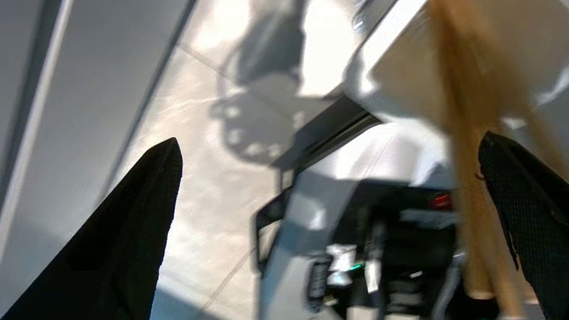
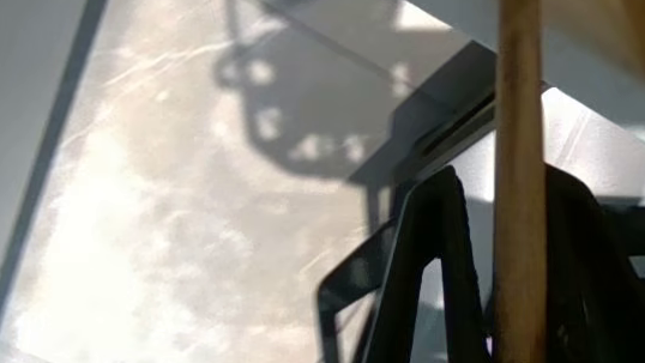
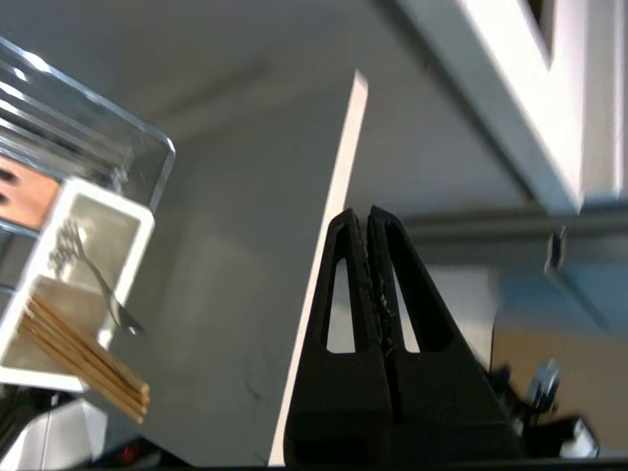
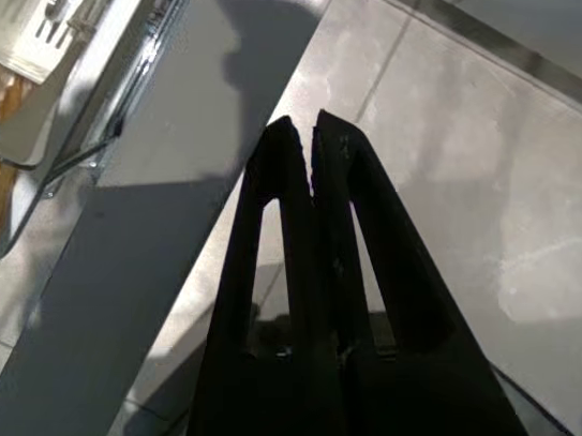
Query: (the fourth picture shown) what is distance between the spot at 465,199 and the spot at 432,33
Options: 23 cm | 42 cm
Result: 23 cm
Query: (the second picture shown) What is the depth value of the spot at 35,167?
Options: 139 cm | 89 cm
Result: 89 cm
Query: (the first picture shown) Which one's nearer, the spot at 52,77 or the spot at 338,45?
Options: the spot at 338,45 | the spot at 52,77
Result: the spot at 52,77
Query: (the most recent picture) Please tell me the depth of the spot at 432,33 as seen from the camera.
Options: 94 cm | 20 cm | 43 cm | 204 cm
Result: 94 cm
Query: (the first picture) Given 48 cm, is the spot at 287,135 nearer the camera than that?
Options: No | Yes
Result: No
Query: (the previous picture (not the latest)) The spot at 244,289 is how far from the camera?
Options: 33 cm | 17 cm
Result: 33 cm
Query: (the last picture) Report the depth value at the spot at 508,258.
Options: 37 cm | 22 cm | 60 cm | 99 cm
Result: 99 cm
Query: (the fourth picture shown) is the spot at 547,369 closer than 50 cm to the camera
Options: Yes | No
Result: No
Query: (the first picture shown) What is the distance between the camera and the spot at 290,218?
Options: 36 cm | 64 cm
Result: 64 cm
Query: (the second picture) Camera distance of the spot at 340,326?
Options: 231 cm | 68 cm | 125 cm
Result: 68 cm
